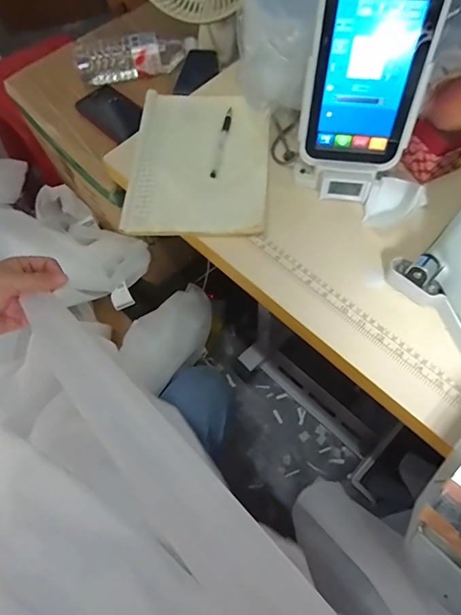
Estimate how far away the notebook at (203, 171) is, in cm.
56.2
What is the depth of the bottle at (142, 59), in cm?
73.6
